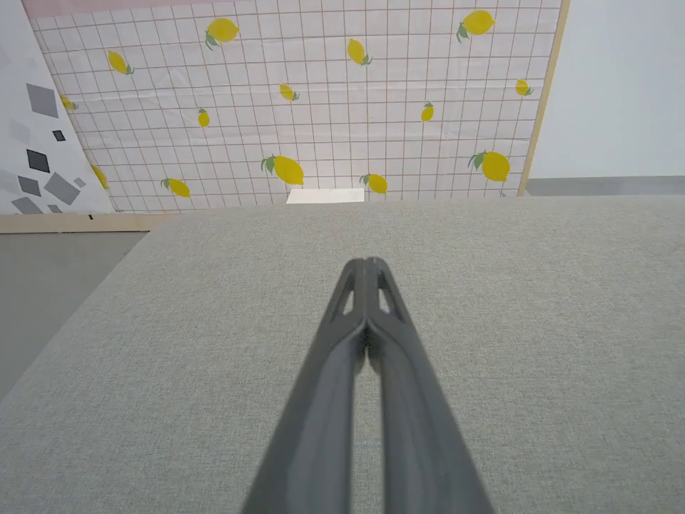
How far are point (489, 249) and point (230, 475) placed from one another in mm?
321

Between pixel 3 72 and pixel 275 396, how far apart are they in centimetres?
116.1

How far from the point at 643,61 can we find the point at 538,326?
1145mm

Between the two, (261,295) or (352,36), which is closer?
(261,295)

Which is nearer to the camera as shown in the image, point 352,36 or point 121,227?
point 352,36

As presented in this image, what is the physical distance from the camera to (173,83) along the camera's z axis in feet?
2.818

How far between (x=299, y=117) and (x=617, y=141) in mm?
1031

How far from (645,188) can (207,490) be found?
1.537 m

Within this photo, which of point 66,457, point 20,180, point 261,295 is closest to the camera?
point 66,457

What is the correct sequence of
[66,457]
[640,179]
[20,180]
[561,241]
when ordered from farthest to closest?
1. [640,179]
2. [20,180]
3. [561,241]
4. [66,457]

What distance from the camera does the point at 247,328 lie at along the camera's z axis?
31.9cm

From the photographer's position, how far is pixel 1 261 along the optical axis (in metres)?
1.077

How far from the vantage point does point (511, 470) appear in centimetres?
21.8

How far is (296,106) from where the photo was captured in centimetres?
88.4

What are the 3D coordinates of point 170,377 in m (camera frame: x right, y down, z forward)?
(-0.140, 0.098, 0.287)

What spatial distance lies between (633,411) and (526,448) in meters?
0.087

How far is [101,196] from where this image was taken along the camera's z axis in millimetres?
1070

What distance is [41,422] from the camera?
0.270 meters

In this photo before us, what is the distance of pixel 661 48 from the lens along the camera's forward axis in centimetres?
91.0

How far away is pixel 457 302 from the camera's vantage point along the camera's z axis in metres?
0.321

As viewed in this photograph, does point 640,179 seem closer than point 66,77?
No

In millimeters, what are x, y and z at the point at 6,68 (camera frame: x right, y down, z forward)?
(-858, -480, 842)

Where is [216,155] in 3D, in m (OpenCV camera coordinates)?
(-0.354, -0.286, 0.973)
